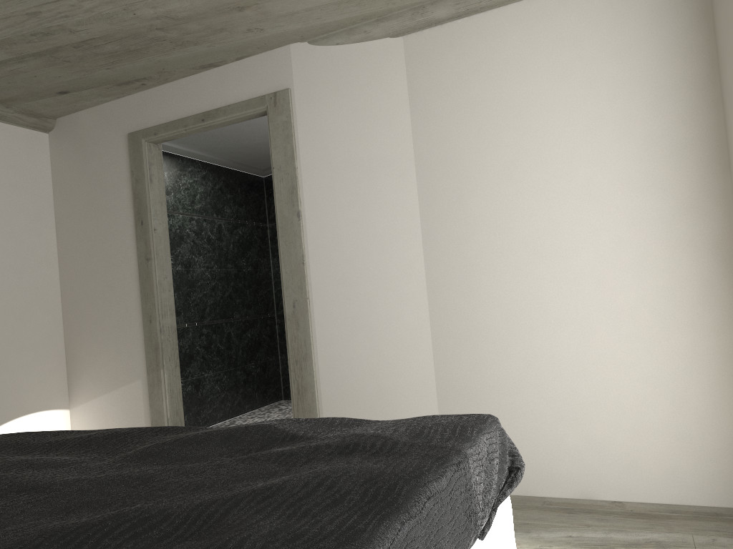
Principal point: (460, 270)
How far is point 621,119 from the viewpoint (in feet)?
10.4

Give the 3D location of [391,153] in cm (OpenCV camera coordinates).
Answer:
(-41, -70, 373)

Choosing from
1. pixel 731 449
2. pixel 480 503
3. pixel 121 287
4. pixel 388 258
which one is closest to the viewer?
pixel 480 503

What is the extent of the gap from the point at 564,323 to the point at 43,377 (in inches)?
155

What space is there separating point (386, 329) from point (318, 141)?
48.4 inches

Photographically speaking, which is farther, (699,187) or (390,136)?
(390,136)

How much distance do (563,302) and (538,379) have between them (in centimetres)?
44

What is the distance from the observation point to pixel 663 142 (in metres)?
3.09

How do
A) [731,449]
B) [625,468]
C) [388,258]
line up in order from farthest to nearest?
[388,258]
[625,468]
[731,449]

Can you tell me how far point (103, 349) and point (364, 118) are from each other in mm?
2746

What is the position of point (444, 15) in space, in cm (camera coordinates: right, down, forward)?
(-9, -144, 353)

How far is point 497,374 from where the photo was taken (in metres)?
3.49

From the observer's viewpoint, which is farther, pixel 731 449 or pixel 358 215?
pixel 358 215

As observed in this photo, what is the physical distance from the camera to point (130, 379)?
15.0 ft

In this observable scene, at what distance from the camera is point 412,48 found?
3.69m

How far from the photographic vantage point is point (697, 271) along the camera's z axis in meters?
3.04

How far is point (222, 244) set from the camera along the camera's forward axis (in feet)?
22.7

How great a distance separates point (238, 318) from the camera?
7.07m

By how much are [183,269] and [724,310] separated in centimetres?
520

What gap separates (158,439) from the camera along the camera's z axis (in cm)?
196

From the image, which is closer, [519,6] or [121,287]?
[519,6]

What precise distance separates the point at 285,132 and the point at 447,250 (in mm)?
1297

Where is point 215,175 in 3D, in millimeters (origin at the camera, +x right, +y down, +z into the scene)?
(-2706, -1046, 6925)
